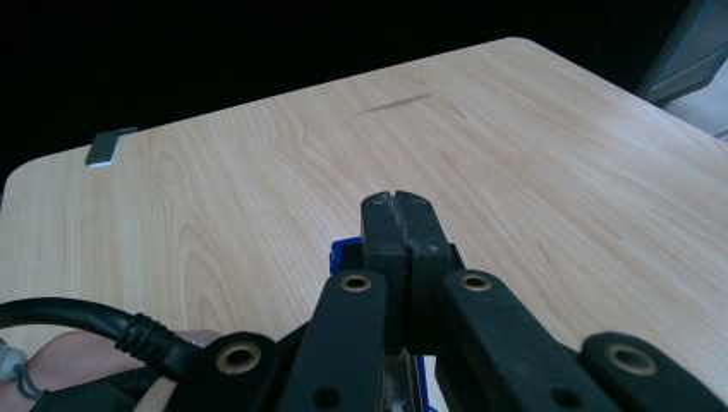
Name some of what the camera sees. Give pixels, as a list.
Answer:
- stapler [344,253]

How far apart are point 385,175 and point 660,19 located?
3.879 feet

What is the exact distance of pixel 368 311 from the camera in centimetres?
6.4

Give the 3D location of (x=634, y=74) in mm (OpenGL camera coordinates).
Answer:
(833, 402, -1137)

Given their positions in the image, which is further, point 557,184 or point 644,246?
point 557,184

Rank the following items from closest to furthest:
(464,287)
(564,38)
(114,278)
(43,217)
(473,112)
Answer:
(464,287), (114,278), (43,217), (473,112), (564,38)

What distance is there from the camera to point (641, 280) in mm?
248

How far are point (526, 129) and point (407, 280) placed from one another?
33.2cm

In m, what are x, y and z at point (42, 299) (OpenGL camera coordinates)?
(-0.076, -0.022, -0.088)

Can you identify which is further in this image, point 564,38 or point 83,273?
point 564,38

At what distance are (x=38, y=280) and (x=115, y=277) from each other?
0.164 feet

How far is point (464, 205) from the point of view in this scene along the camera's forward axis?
11.63 inches

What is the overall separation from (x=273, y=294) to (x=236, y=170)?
0.130 meters

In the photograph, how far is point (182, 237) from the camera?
27.3 cm

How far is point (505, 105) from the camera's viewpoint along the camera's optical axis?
1.284 ft

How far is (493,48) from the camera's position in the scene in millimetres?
483

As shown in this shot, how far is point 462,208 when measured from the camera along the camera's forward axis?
0.960 feet

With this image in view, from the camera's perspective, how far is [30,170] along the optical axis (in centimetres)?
32.0
